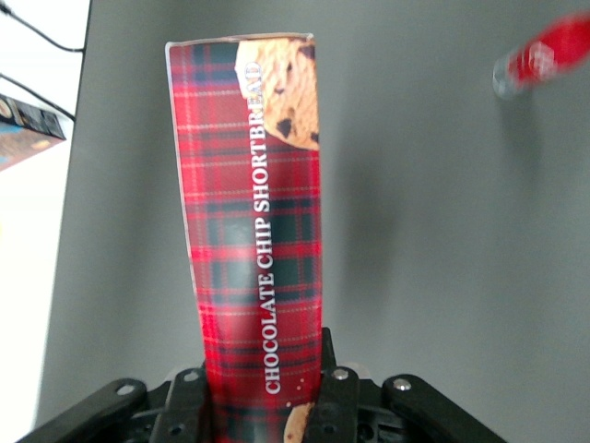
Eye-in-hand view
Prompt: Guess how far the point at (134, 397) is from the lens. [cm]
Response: about 10.6 cm

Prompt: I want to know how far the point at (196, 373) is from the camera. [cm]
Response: about 11.7 cm

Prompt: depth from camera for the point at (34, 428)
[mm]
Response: about 557 mm

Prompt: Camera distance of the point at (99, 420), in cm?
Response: about 9.5 cm

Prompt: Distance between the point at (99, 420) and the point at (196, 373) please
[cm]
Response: about 3.0 cm

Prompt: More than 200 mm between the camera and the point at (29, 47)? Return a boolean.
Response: true

